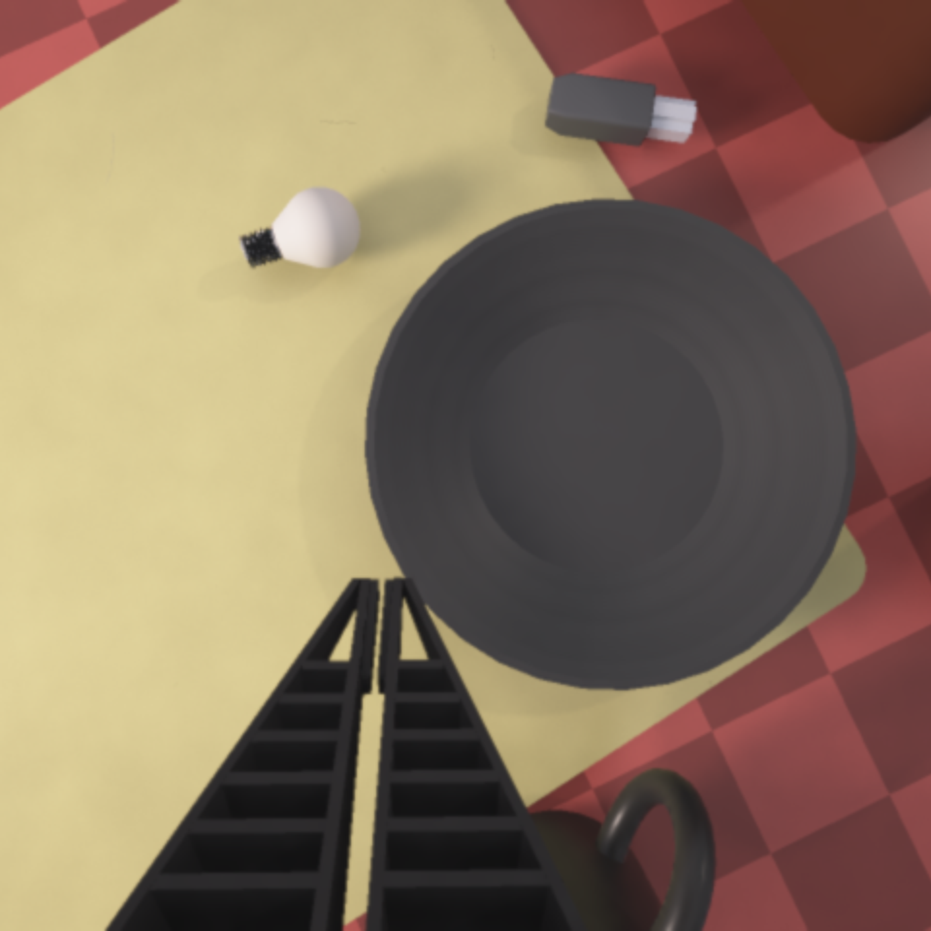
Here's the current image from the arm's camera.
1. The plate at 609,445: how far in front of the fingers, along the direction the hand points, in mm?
106 millimeters.
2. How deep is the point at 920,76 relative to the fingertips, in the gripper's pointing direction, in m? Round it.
0.15 meters.
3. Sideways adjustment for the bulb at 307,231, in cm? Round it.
Left: 3 centimeters.
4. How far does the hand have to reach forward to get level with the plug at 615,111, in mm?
168 millimeters.
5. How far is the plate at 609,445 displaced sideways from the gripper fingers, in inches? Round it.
Right: 3 inches.
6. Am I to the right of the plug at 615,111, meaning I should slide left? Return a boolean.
False
